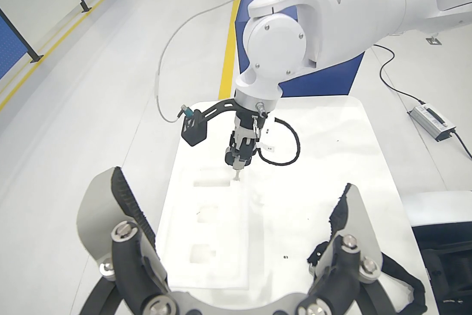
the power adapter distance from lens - 4 feet
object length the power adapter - 1 foot
